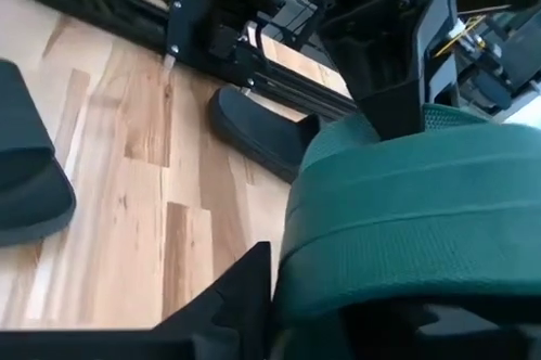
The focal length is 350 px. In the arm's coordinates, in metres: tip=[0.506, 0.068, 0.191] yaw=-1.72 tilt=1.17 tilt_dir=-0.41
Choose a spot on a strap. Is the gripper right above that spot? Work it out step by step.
Strap: at (442, 218)
Going straight down, the gripper lands at: (309, 255)
Gap right in the image ≈ 0.005 m
Gap up in the image ≈ -0.011 m, after correcting for the viewing angle (in raw pixels, the point is above the landing spot)
Image right, in the arm's axes = (cos(yaw), sin(yaw)) = (cos(-1.72), sin(-1.72)) = (-0.149, -0.989)
Image up, in the arm's axes = (-sin(yaw), cos(yaw)) = (0.989, -0.149)
Move = gap right · image right + gap up · image up = 0.005 · (-0.149, -0.989) + (-0.011) · (0.989, -0.149) = (-0.012, -0.003) m
New position = tip + move = (0.506, 0.068) + (-0.012, -0.003) = (0.494, 0.065) m
Length of the move = √((-0.012)² + (-0.003)²) = 0.012 m
Lined up (within 0.02 m)? 0.012 < 0.02, so yes
